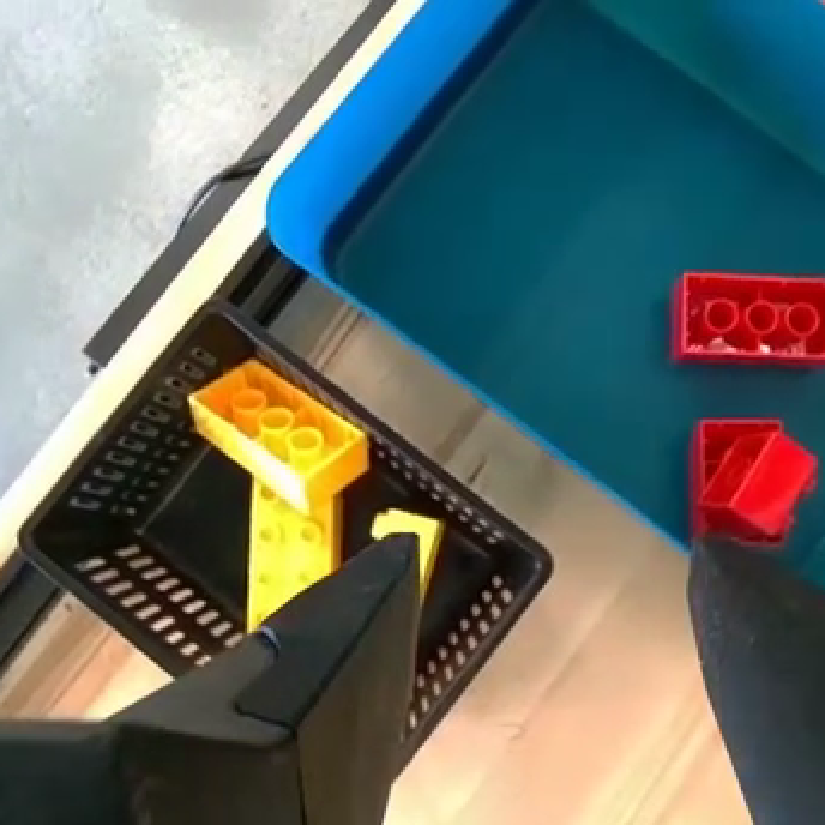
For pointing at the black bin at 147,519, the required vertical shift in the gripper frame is down.
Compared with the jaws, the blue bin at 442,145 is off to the left.
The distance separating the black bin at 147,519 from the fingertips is 10 inches.
